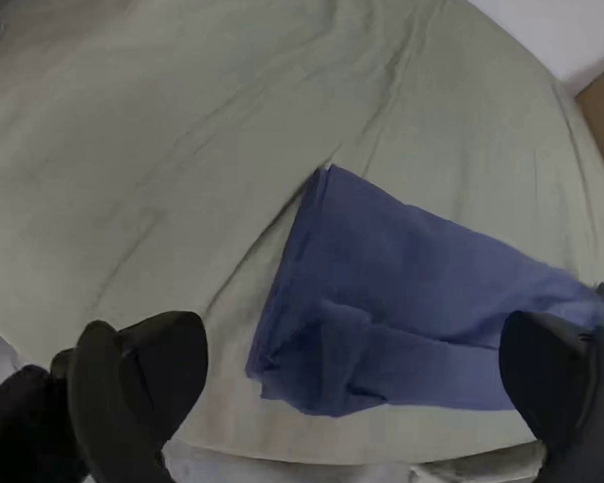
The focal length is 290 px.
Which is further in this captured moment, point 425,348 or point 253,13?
point 253,13

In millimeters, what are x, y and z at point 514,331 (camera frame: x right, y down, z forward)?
(64, 32, 73)

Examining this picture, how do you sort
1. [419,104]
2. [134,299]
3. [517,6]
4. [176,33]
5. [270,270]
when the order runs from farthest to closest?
[517,6]
[419,104]
[176,33]
[270,270]
[134,299]

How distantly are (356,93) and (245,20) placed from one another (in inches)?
6.12

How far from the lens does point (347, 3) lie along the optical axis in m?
0.359

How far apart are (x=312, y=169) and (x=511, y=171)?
13.01 inches

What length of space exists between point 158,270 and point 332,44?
1.018ft

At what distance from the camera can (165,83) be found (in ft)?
0.655

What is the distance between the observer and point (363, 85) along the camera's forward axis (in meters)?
0.285

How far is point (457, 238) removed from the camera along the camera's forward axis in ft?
0.793

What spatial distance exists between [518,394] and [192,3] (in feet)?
1.339

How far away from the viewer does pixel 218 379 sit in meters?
0.154

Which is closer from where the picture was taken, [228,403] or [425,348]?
[228,403]

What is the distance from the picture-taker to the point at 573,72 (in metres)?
0.682

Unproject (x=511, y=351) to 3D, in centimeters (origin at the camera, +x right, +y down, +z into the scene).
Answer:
(6.3, 3.9, 7.3)

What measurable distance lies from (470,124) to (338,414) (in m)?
0.398

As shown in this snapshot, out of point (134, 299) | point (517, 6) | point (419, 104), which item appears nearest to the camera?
point (134, 299)

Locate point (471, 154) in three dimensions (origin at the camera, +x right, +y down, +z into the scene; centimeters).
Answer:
(21.7, -10.7, 31.7)

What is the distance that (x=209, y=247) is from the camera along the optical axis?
177 millimetres

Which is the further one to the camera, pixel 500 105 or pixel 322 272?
pixel 500 105

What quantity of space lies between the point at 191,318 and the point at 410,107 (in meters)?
0.326

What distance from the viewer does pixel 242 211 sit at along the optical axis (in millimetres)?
192

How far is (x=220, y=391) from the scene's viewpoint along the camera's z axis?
15.2 centimetres
